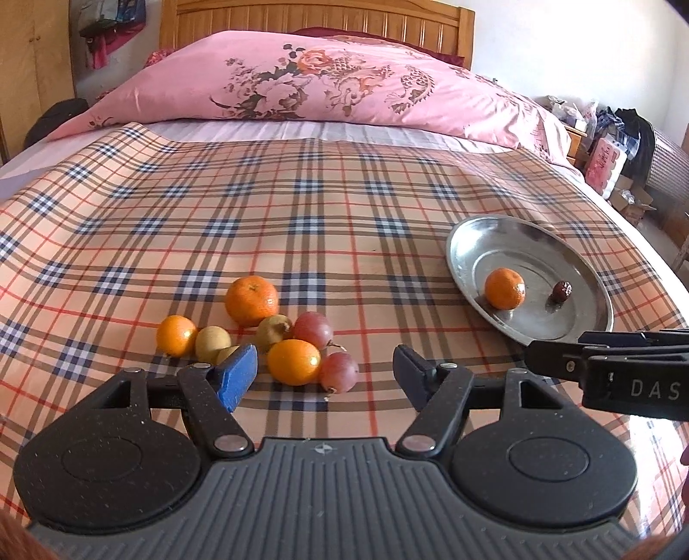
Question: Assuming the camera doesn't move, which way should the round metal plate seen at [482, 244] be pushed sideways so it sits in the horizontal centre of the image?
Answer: left

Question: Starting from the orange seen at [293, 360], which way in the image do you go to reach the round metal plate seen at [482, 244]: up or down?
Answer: up

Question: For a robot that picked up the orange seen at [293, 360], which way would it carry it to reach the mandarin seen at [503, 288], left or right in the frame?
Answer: right

